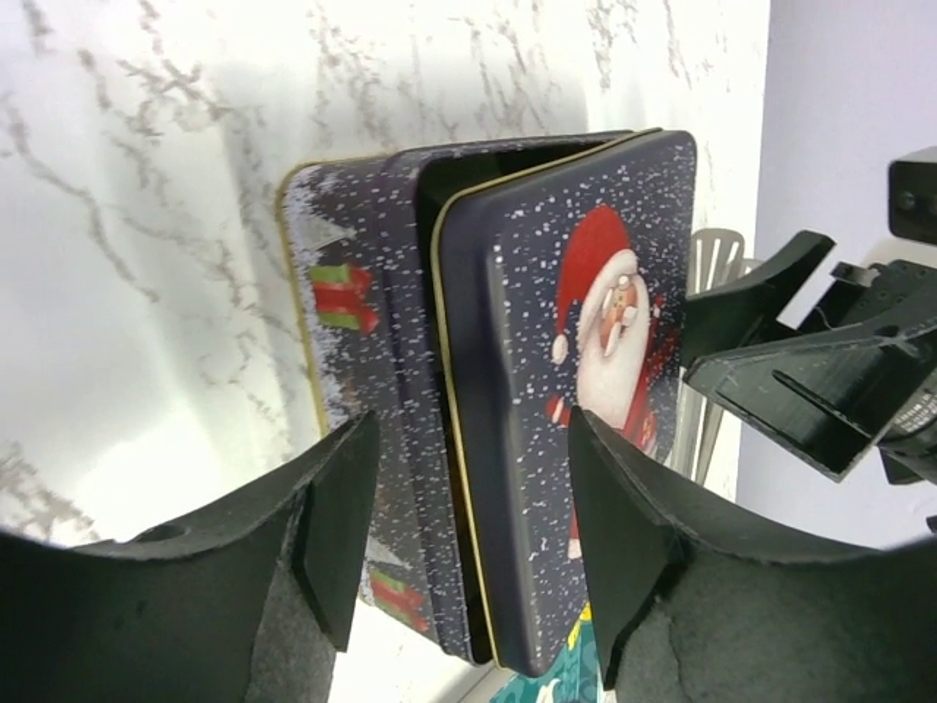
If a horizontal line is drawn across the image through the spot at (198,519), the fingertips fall above it.
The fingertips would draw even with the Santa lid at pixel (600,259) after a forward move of 6 centimetres.
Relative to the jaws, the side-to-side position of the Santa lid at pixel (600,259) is 4 centimetres right.
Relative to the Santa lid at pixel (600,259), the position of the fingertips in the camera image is lower.
